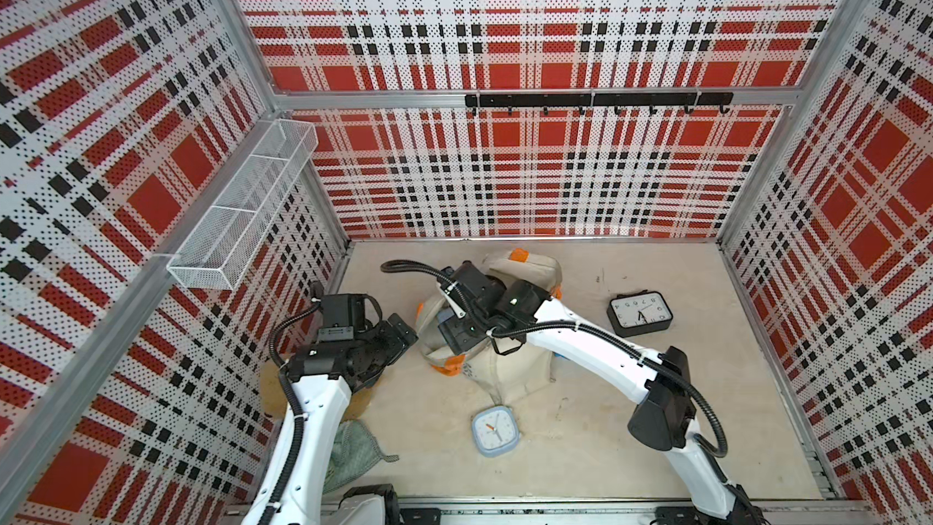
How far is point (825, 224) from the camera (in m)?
0.869
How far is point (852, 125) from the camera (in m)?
0.800
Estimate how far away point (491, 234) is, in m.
1.288
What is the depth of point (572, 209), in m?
1.219
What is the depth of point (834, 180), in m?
0.846
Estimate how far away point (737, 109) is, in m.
0.955
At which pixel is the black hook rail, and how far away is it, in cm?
(616, 99), 88.6 cm
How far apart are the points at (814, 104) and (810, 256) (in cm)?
33.9
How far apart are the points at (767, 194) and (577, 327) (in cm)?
84.0
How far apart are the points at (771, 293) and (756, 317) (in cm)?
8.2
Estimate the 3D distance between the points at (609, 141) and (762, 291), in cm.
58.4
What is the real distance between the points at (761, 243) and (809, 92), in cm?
38.2
